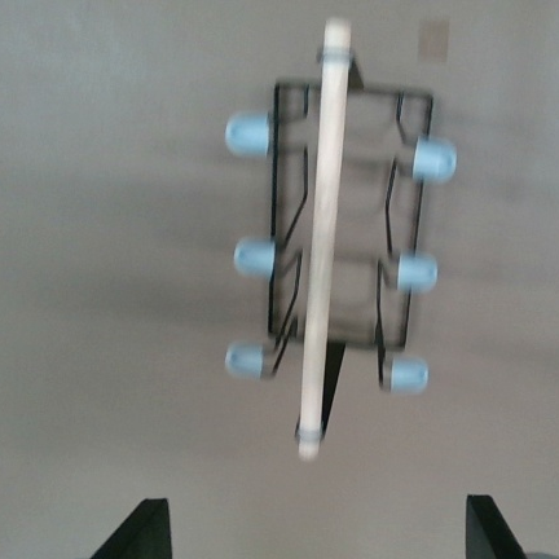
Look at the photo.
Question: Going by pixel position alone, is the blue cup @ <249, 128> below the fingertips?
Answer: No

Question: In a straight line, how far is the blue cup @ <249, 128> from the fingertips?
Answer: Approximately 21.1 centimeters

